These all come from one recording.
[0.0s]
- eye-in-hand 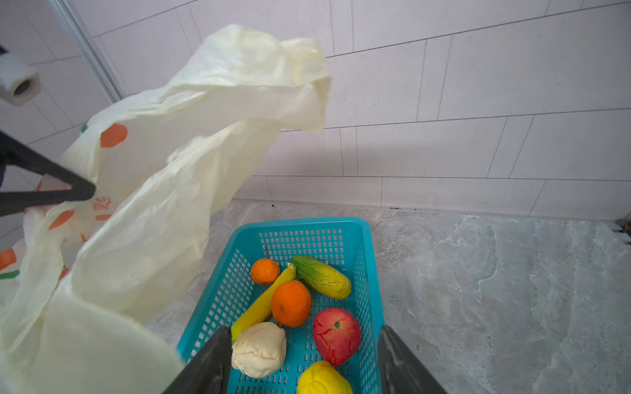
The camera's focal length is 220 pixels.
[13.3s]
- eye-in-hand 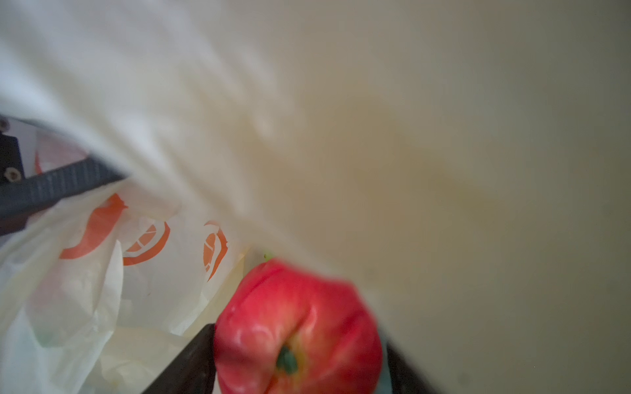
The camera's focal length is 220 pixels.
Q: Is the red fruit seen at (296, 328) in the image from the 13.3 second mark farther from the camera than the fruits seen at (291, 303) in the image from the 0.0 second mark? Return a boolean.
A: false
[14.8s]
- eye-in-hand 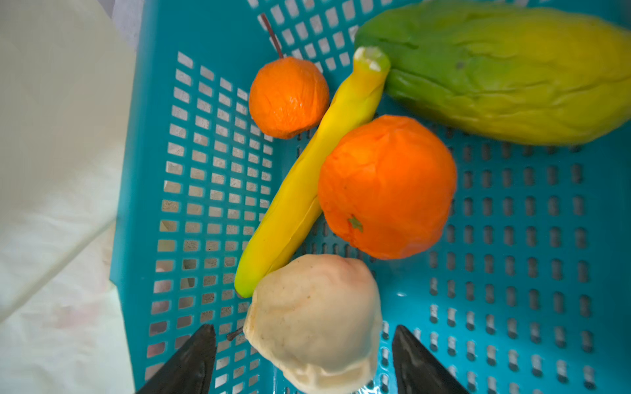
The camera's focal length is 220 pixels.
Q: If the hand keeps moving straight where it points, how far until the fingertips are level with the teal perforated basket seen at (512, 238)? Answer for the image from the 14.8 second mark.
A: 0.040 m
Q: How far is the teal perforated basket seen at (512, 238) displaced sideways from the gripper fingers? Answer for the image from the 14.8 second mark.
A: right by 0.117 m
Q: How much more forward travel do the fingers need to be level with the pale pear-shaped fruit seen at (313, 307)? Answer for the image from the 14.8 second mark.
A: 0.014 m
